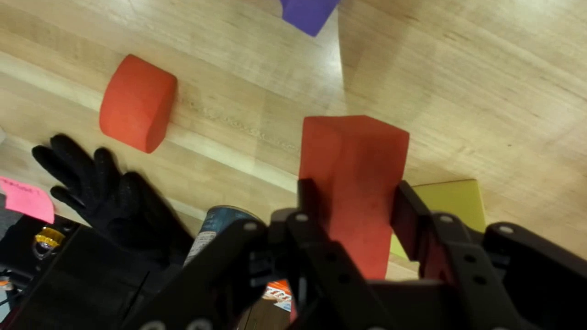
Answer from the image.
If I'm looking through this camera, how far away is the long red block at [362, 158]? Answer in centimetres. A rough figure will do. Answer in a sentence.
The long red block at [362, 158] has a depth from the camera of 14 centimetres.
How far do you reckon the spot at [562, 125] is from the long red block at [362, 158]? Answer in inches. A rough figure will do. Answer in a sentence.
The distance separating the spot at [562, 125] and the long red block at [362, 158] is roughly 6 inches.
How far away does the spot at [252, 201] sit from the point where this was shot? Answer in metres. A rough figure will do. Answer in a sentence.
The spot at [252, 201] sits 0.35 metres from the camera.
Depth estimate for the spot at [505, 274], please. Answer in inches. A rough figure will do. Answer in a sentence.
Measured from the camera, the spot at [505, 274] is 5 inches away.
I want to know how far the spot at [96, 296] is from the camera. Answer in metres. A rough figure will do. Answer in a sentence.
Measured from the camera, the spot at [96, 296] is 2.31 metres away.
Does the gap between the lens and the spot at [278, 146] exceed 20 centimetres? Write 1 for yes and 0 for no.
1
